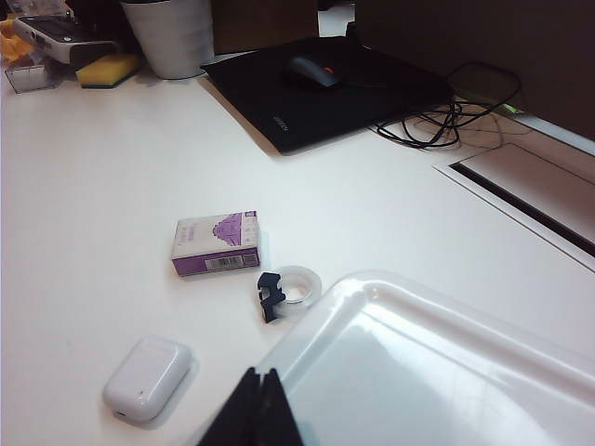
**Question:** Would the tape roll at pixel (300, 283) remain out ahead of the end effector after it moves 100 millimeters forward?
**Answer:** Yes.

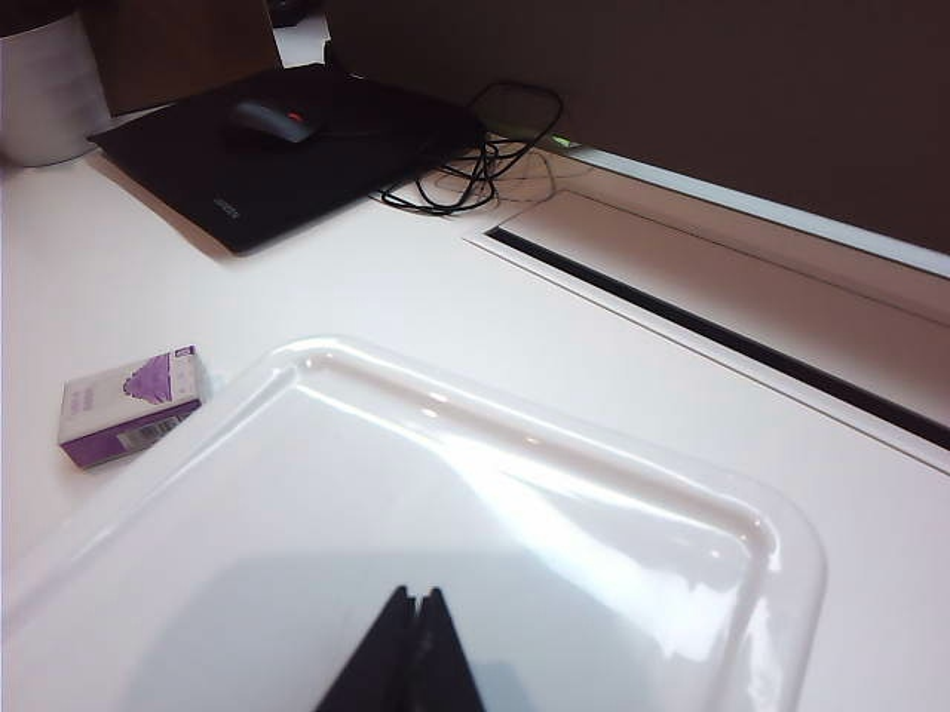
**Question:** Would the white tray at pixel (615, 574) remain out ahead of the end effector after it moves 60 millimeters forward?
**Answer:** Yes.

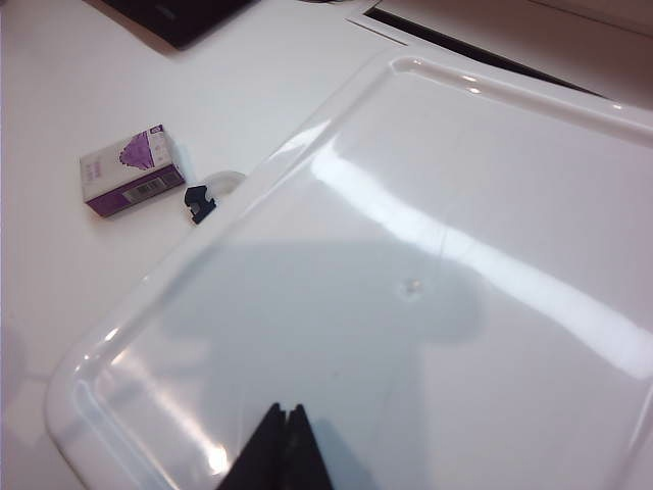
**Question:** Would the box at pixel (135, 168) remain out ahead of the end effector after it moves 400 millimeters forward?
**Answer:** No.

